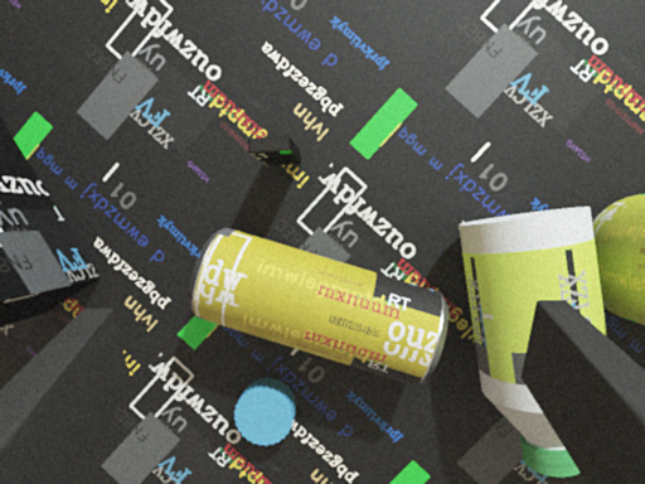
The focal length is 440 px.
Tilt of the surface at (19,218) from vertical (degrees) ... 0°
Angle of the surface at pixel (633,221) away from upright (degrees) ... 0°
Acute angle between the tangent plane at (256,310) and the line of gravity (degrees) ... 74°
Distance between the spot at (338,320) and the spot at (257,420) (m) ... 0.09 m
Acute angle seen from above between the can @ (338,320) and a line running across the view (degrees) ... 17°
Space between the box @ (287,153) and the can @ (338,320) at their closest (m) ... 0.04 m
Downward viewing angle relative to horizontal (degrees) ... 85°
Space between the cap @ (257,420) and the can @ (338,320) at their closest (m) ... 0.03 m
